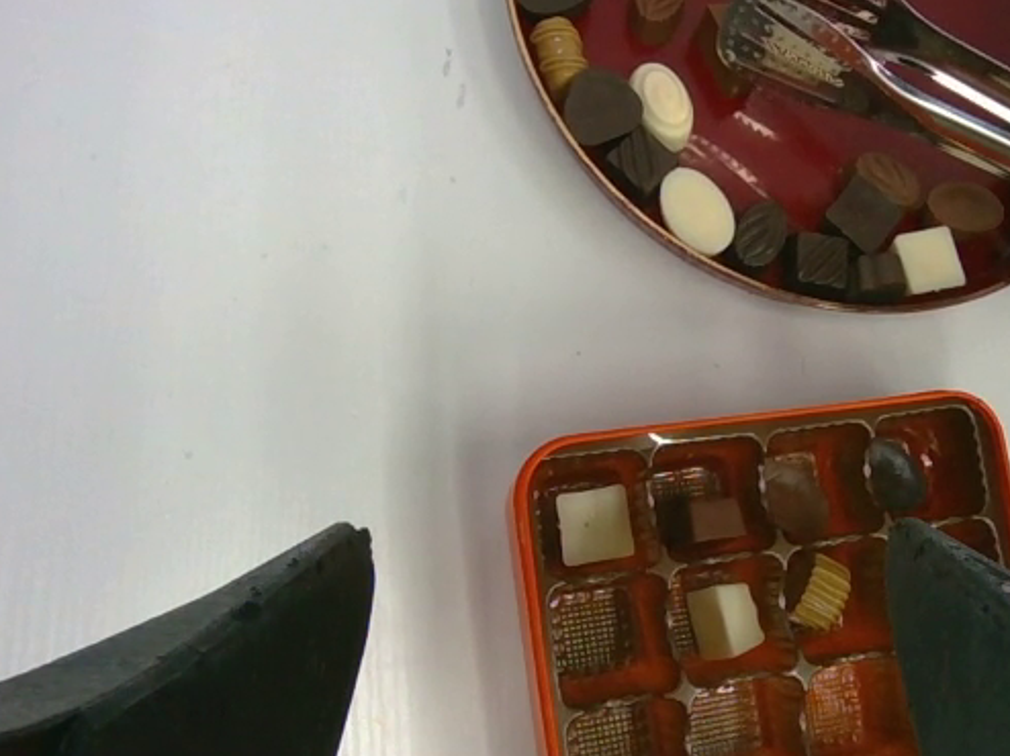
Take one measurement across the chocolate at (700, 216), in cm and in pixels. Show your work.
Physical span: about 3.9 cm
Opposite edges: (667, 175), (726, 249)
Span in the image = sqrt((726 - 667)^2 + (249 - 175)^2) = 95 px
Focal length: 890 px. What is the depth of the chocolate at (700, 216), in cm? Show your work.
Depth = focal length * physical span / span in the image = 890 * 3.9 / 95 = 36.5 cm
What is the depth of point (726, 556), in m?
0.328
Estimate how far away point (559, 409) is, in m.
0.355
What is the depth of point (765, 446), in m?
0.328
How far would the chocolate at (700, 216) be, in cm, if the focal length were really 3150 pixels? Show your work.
Depth = focal length * physical span / span in the image = 3150 * 3.9 / 95 = 129.3 cm
